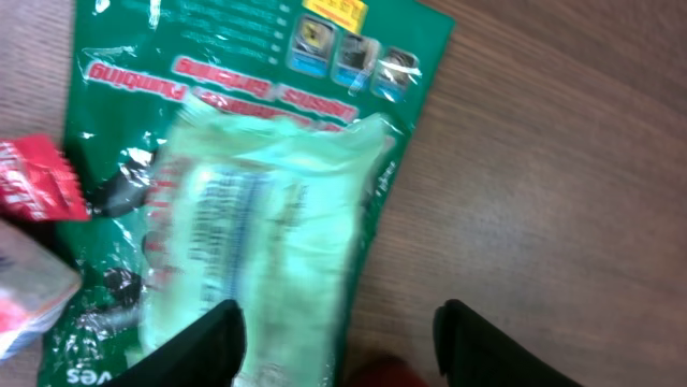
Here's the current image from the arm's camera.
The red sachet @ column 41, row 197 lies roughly 0.114 metres from the fingertips.
